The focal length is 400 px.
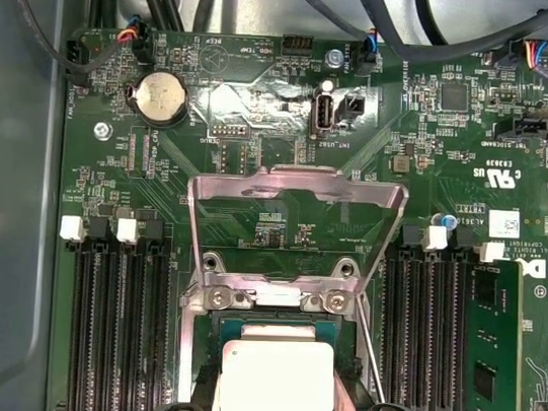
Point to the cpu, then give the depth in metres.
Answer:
(270, 392), 0.147 metres

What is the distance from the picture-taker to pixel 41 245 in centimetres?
15.0

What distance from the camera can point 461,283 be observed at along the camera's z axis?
6.44 inches

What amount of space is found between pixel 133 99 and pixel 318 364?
12.5cm

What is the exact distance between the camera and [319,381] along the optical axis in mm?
147

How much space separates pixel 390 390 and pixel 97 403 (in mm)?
117

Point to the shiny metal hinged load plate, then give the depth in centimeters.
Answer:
[296,228], 16.6 centimeters

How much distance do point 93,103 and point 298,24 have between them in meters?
0.097

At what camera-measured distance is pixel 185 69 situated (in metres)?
0.167

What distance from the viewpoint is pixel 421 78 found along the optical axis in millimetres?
174

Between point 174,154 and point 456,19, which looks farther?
point 456,19

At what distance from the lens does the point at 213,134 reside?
0.166 m

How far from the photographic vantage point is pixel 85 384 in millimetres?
153

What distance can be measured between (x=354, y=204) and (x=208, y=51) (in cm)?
8.8

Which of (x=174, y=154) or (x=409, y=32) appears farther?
(x=409, y=32)

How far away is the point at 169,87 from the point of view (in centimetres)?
16.1

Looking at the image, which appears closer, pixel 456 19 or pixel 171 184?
pixel 171 184

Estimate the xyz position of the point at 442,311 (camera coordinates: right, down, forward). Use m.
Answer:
(0.068, 0.043, 0.164)

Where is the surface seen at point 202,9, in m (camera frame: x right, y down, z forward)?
(-0.033, -0.089, 0.183)
